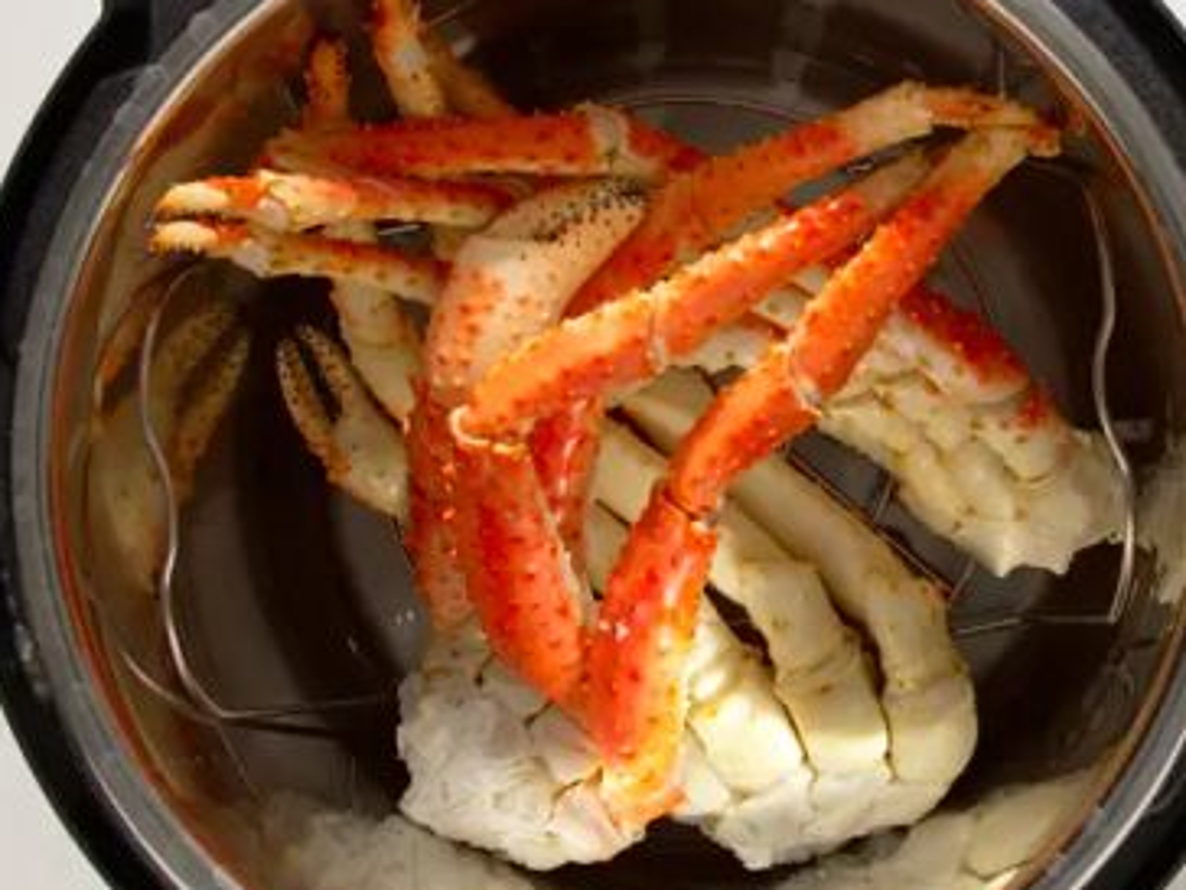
### distance from camera to the crab leg at x=744, y=441? Tell me briefly.
From the viewpoint of this photo, the crab leg at x=744, y=441 is 623 mm away.

